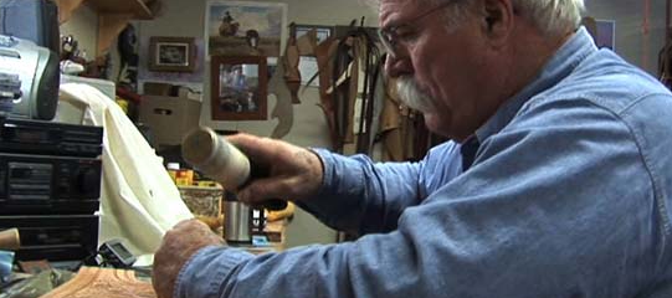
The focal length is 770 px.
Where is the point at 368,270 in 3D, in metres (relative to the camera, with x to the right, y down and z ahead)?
(0.03, 0.13, 0.81)

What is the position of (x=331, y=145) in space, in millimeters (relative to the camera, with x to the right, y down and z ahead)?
(-30, -18, 4814)

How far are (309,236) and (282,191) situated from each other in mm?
3458

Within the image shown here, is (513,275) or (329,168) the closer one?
(513,275)

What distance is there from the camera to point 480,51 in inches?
42.0

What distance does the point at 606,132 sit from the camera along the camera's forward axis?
0.82m

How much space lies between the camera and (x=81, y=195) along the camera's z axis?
1.91 meters

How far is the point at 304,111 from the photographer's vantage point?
16.0ft

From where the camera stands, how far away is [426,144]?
459 centimetres

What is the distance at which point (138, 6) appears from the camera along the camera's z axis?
148 inches

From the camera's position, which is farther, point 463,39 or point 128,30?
point 128,30

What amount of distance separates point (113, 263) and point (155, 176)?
0.75 meters

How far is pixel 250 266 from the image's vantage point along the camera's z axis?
0.94 m

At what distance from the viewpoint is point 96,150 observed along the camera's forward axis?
1951 millimetres

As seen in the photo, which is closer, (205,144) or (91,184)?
(205,144)

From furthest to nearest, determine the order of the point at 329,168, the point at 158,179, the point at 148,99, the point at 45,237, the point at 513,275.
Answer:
the point at 148,99, the point at 158,179, the point at 45,237, the point at 329,168, the point at 513,275

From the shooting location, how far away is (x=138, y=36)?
15.6ft

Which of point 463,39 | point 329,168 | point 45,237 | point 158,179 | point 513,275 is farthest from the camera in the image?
point 158,179

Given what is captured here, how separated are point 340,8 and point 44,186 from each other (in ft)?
10.8

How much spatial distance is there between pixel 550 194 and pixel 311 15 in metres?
4.22

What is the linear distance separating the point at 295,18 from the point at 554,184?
422cm

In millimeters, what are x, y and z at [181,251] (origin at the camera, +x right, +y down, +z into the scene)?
(-211, 141, 1057)

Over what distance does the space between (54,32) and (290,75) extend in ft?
7.94
